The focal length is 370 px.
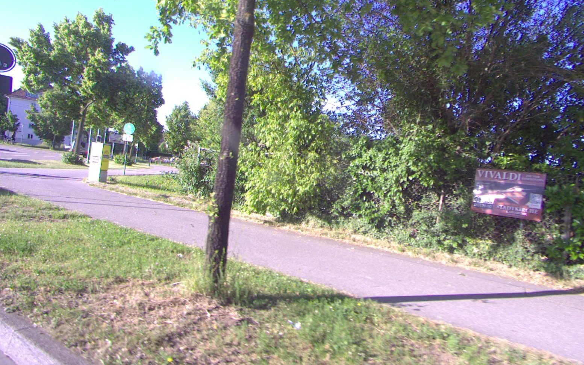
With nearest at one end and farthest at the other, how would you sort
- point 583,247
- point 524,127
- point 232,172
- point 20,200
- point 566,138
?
point 232,172 → point 583,247 → point 566,138 → point 524,127 → point 20,200

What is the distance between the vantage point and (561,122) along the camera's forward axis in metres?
6.48

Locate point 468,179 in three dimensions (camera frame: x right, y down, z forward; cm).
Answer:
(367, -5, 747)

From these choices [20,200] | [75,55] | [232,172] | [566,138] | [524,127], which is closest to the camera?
[232,172]

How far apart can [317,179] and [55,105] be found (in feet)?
72.4

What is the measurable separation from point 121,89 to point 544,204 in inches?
978

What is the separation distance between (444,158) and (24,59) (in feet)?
83.0

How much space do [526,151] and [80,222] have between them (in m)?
8.63

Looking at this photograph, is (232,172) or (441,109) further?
(441,109)

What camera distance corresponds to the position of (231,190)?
3.76 m

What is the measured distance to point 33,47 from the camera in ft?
75.2

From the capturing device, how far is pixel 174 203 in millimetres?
11229

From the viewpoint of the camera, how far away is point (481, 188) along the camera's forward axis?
7074mm

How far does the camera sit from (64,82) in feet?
81.4

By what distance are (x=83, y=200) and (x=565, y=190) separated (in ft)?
35.5

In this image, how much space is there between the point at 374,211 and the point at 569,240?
11.7 ft

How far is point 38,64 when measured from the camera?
23.2 meters

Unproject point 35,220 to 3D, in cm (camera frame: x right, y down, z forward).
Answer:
(-465, 67, 706)

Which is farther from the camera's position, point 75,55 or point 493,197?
point 75,55

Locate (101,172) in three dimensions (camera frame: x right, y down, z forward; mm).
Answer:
(-7248, -370, 14679)

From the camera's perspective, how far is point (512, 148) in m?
7.33

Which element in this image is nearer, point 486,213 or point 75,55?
point 486,213

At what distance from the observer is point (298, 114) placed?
8.09 m
